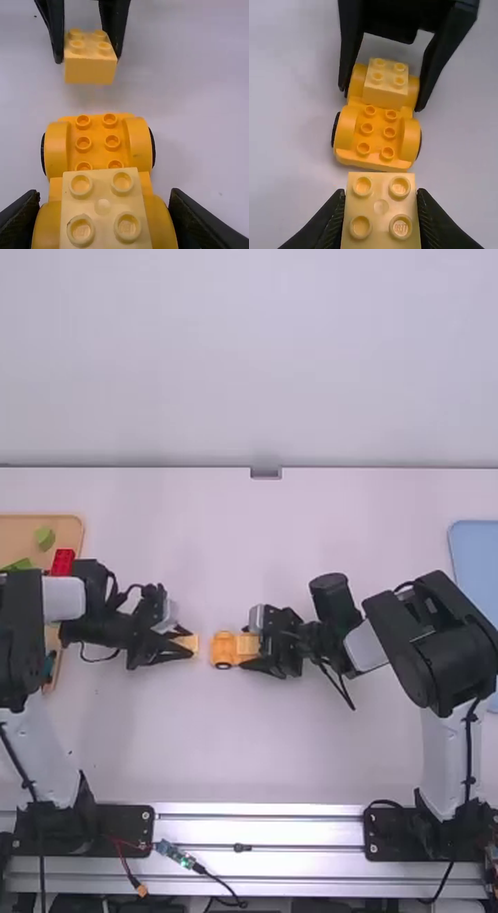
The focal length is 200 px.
Input: How far would the fingers have to move in a straight line to touch the pale yellow block near (102, 208)? Give it in inches. Just the number.
Output: 0.7
